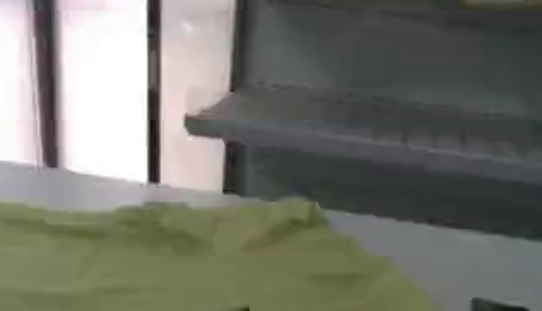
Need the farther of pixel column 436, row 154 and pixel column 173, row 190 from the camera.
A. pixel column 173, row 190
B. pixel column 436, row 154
B
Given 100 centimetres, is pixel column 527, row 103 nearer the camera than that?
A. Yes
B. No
B
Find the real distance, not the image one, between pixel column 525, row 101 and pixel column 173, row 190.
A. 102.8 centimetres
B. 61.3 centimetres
A
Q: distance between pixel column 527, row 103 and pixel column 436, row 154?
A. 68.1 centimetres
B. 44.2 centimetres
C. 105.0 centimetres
B
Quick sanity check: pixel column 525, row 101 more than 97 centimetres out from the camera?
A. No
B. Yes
B
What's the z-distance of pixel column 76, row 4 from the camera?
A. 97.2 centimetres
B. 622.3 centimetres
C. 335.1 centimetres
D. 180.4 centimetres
D
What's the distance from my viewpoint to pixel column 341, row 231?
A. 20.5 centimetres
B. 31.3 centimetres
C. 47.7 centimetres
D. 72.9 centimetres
C
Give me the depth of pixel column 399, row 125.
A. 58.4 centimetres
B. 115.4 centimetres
B
